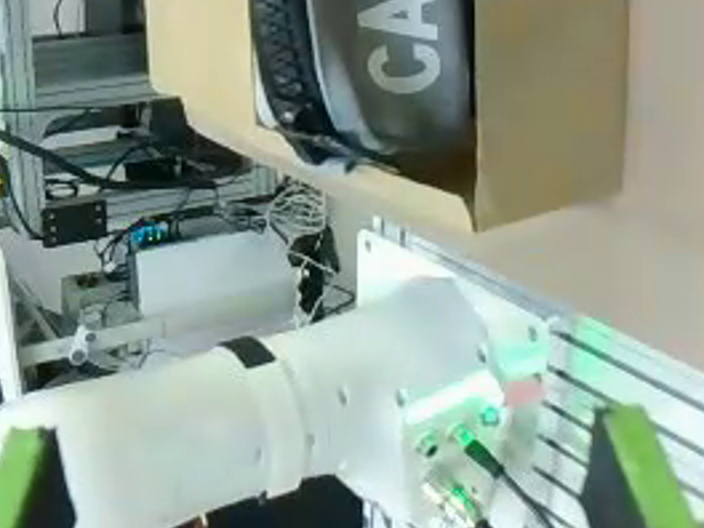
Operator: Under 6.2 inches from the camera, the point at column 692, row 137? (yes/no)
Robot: No
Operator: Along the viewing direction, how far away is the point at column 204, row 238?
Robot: The point at column 204, row 238 lies at roughly 2428 millimeters from the camera.
